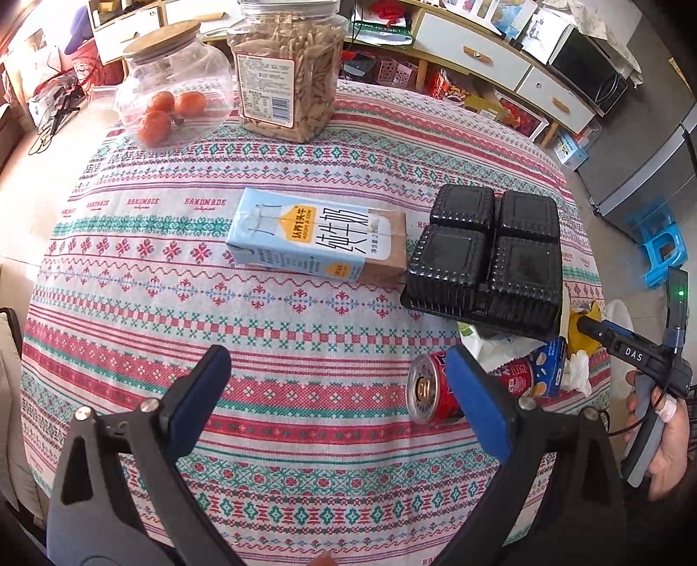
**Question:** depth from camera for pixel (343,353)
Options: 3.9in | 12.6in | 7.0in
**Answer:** 7.0in

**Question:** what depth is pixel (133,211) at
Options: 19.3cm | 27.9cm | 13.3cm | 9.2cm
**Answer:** 19.3cm

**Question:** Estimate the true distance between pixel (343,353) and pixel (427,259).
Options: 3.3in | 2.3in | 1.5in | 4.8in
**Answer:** 3.3in

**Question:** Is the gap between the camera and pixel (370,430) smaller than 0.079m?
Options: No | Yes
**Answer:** No

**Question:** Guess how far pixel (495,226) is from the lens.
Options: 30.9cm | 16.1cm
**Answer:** 16.1cm

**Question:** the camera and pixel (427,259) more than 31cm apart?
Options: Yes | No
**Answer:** No

